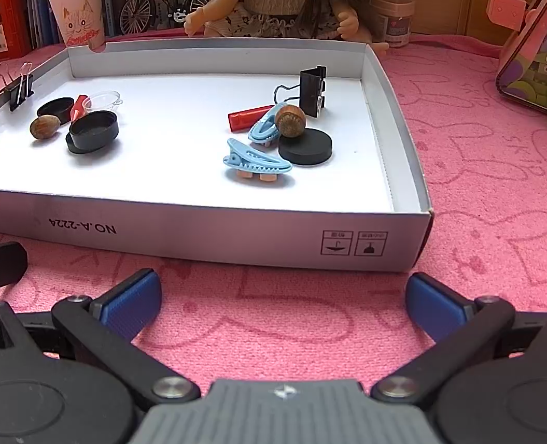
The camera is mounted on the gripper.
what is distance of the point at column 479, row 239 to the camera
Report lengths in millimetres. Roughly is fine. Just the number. 181
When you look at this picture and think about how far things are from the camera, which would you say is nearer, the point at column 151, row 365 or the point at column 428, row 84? point at column 151, row 365
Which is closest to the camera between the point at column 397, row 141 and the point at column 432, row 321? point at column 432, row 321
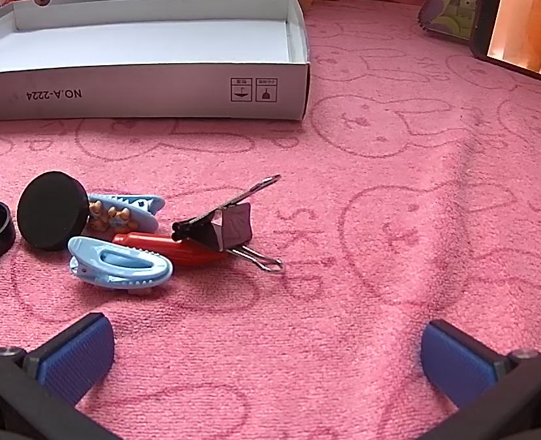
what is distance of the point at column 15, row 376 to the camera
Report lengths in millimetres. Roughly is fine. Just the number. 76
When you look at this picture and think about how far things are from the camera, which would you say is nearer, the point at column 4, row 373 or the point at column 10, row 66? point at column 4, row 373
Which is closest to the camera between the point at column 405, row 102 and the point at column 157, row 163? point at column 157, row 163
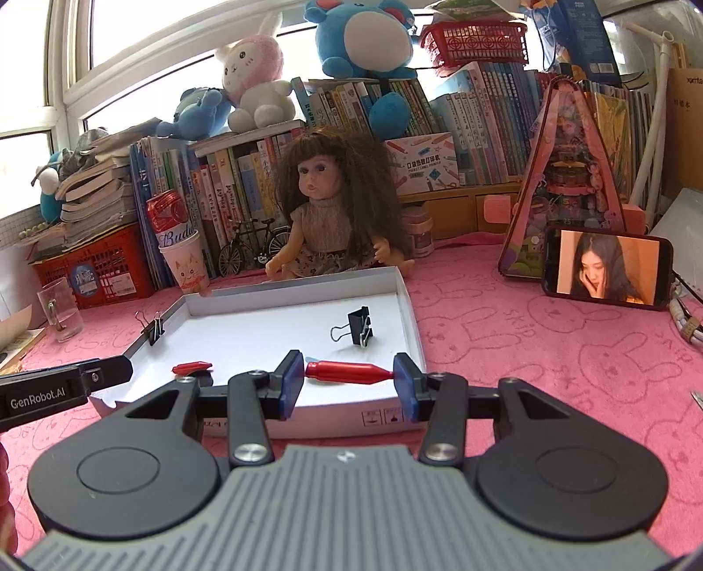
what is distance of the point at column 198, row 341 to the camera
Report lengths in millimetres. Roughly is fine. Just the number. 363
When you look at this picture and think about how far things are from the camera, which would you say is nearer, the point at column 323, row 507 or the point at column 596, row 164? point at column 323, row 507
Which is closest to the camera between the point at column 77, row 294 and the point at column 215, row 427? point at column 215, row 427
